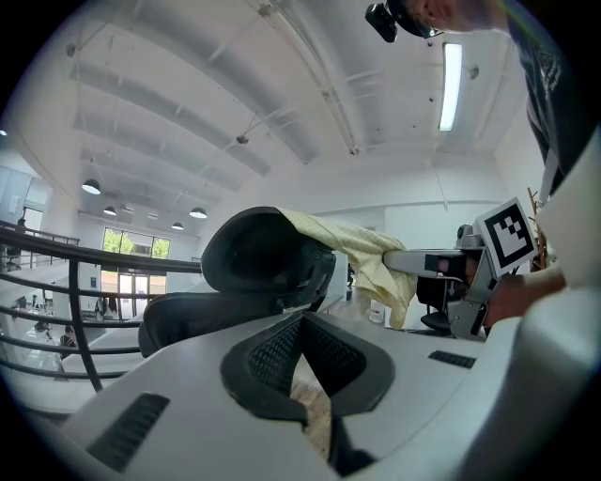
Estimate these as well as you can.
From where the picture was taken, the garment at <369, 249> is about 17 centimeters away.
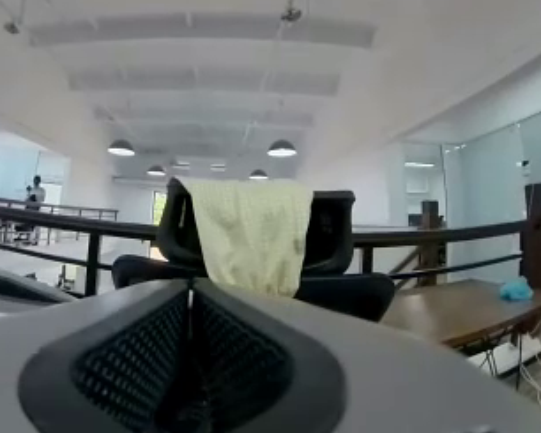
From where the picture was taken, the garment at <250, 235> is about 31 centimeters away.
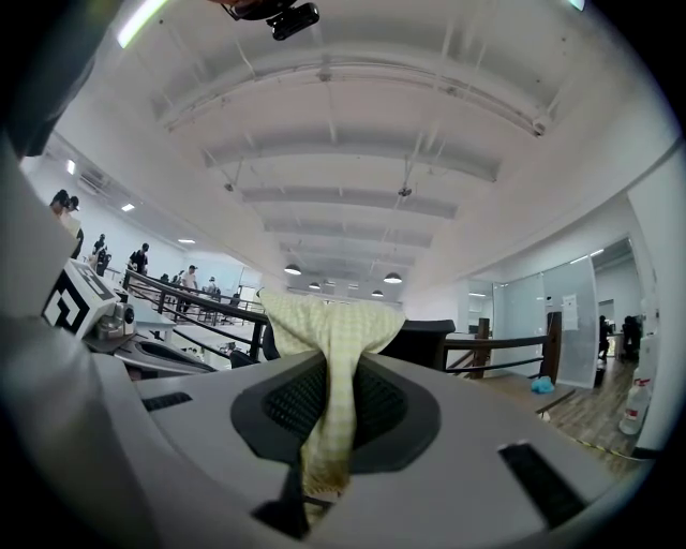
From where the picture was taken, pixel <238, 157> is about 248 centimeters away.
